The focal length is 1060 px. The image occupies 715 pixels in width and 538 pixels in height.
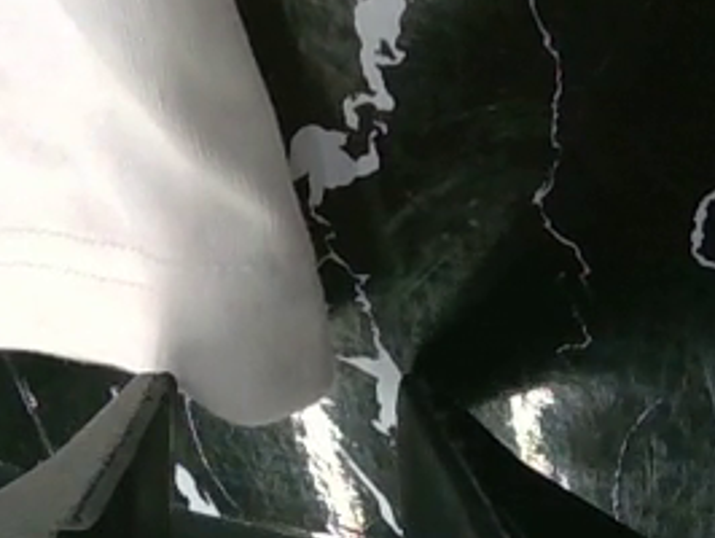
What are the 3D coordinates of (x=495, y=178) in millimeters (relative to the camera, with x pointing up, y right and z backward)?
(10, 16, -123)

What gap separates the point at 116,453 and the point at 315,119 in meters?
0.047

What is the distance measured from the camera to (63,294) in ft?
0.502

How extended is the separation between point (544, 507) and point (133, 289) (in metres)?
0.070

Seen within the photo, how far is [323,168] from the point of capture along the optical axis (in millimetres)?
133

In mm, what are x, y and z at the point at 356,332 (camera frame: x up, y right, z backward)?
(-9, 0, -149)

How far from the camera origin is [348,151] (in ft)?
0.427

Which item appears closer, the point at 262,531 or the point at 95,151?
the point at 95,151

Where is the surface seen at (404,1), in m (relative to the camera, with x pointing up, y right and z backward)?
(0.029, 0.005, -0.114)

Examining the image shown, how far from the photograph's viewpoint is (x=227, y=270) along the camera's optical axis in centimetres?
13.3

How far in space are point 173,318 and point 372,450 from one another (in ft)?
0.133

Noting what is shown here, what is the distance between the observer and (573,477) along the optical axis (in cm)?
14.8

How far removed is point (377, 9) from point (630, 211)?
0.118ft

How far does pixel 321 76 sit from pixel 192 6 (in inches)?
0.71

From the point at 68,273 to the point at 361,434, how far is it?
0.050 meters

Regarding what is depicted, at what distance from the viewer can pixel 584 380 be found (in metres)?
0.137

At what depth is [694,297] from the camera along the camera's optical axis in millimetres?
122

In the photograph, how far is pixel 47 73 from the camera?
0.131 metres

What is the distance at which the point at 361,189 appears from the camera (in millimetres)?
133
